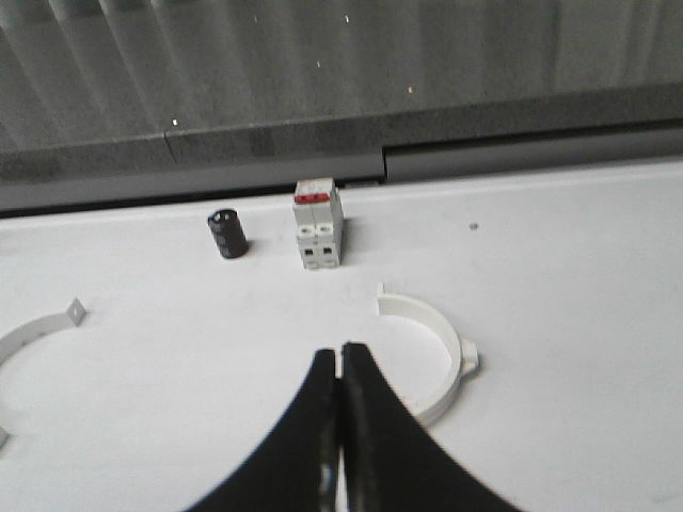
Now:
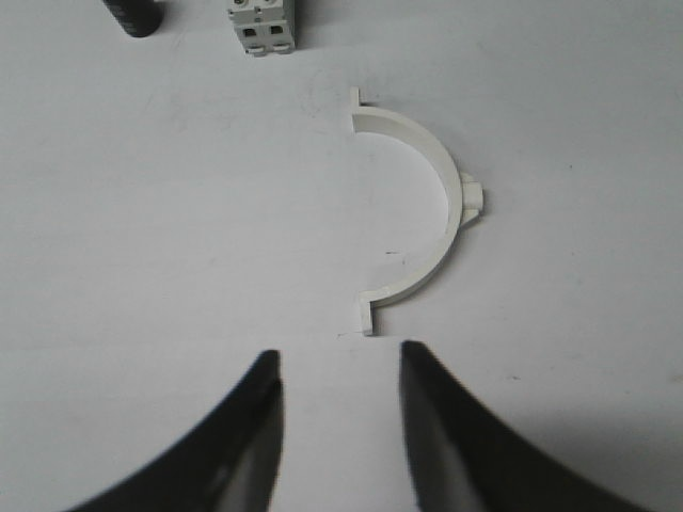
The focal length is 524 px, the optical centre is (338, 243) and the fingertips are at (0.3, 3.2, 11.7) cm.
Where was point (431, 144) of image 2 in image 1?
[436, 317]
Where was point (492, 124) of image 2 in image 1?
[485, 310]
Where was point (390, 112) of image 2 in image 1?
[405, 297]
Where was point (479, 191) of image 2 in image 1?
[474, 349]
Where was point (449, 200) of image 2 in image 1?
[452, 357]
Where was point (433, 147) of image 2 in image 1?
[438, 319]
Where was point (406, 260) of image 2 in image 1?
[418, 403]
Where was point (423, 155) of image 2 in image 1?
[431, 330]
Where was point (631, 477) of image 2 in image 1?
out of view
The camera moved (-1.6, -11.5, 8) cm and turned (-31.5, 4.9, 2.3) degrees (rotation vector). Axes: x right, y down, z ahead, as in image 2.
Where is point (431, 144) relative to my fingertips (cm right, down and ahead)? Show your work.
Match in image 1: (436, 317)
Lens distortion: small
With the camera's turn undone = (436, 317) rotated by (31.5, -4.9, -2.3) degrees = (392, 13)
Disparity in y = 13 − 144 = -131 px
Pixels from centre = 13 − 243 = -230 px
Depth = (focal length × move down − pixels from centre × move ahead) / disparity = (524 × (-11.5) − (-230) × 8) / (-131) = (-6026 − (-1840)) / (-131) = -4186 / (-131) = 32.0 cm
Right of the camera = (x − centre x) × depth / focal length = (431 − 338) × 32.0 / 524 = 5.7 cm
Down from the camera = (y − centre y) × depth / focal length = (144 − 243) × 32.0 / 524 = -6.0 cm
Offset = (right, down, depth) − fingertips = (5.7, -6.0, 32.0) − (0.3, 3.2, 11.7) = (5.4, -9.2, 20.3) cm
If I closed now, would that point be between the fingertips? no
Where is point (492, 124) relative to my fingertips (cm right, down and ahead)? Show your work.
Match in image 1: (485, 310)
Lens distortion: small
With the camera's turn undone = (485, 310) rotated by (31.5, -4.9, -2.3) degrees = (444, 3)
Disparity in y = 3 − 124 = -121 px
Pixels from centre = 3 − 243 = -240 px
Depth = (focal length × move down − pixels from centre × move ahead) / disparity = (524 × (-11.5) − (-240) × 8) / (-121) = (-6026 − (-1920)) / (-121) = -4106 / (-121) = 33.9 cm
Right of the camera = (x − centre x) × depth / focal length = (492 − 338) × 33.9 / 524 = 10.0 cm
Down from the camera = (y − centre y) × depth / focal length = (124 − 243) × 33.9 / 524 = -7.7 cm
Offset = (right, down, depth) − fingertips = (10.0, -7.7, 33.9) − (0.3, 3.2, 11.7) = (9.7, -10.9, 22.2) cm
If I closed now, would that point be between the fingertips? no
